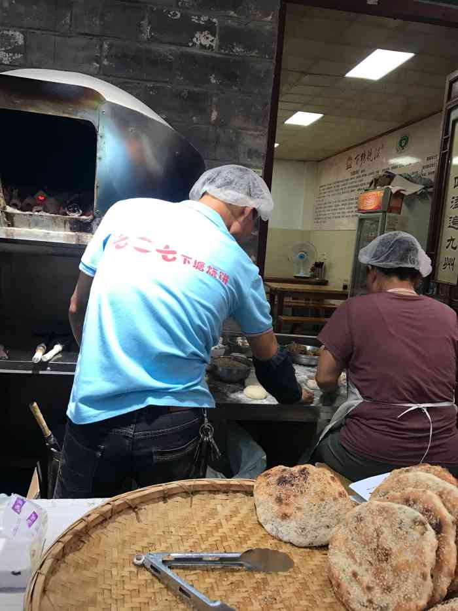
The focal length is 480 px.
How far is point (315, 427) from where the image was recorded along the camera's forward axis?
2.45 m

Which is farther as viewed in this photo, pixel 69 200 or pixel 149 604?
pixel 69 200

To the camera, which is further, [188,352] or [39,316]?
[39,316]

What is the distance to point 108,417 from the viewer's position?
1.42m

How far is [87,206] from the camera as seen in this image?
2596 millimetres

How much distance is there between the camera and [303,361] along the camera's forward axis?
275 centimetres

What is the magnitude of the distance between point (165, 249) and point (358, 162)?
28.7 feet

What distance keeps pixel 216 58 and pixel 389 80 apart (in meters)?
3.54

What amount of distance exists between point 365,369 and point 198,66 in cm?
208

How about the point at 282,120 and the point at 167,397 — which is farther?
the point at 282,120

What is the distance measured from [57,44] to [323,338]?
2.27 metres

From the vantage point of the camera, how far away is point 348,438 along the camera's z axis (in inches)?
80.2

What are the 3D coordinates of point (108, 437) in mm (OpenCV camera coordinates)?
(-365, 398, 1438)

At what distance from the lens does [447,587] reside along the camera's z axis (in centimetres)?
73

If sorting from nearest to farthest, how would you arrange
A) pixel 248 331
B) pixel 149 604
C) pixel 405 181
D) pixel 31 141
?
pixel 149 604, pixel 248 331, pixel 31 141, pixel 405 181

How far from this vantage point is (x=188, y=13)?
9.30ft

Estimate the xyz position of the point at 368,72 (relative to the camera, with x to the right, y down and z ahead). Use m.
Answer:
(1.59, -2.67, 5.44)

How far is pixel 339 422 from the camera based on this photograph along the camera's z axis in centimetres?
216

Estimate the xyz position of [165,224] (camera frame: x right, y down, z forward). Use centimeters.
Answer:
(-20, -25, 150)

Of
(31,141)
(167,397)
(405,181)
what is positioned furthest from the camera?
(405,181)

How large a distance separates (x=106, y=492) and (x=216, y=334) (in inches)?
24.2

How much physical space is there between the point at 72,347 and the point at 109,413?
1141 millimetres

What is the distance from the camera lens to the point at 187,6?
282 centimetres
